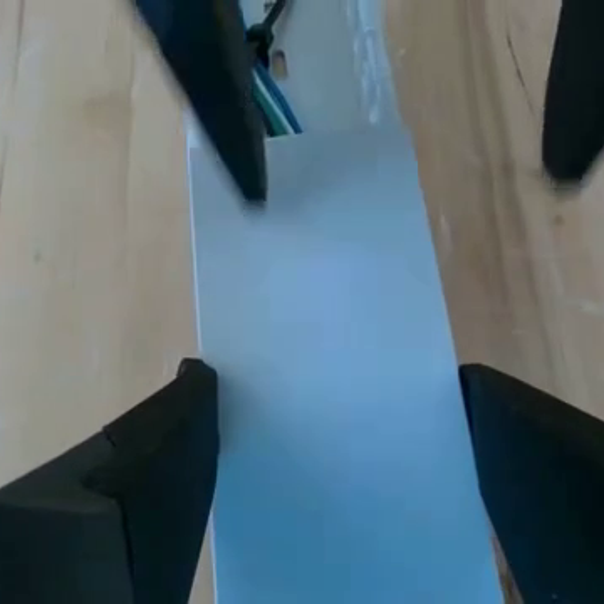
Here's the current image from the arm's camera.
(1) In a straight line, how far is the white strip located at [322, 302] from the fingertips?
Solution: 1.9 cm.
